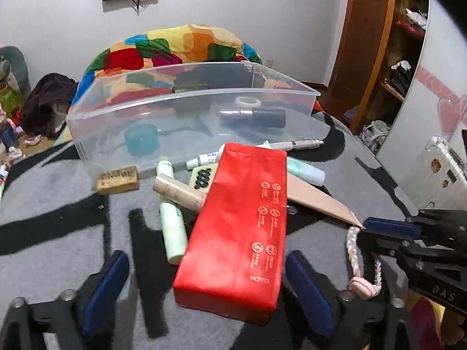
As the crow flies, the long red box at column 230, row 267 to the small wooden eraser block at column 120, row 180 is 129 mm.
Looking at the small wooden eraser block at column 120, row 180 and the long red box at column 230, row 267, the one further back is the small wooden eraser block.
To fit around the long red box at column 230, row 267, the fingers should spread 49 mm.
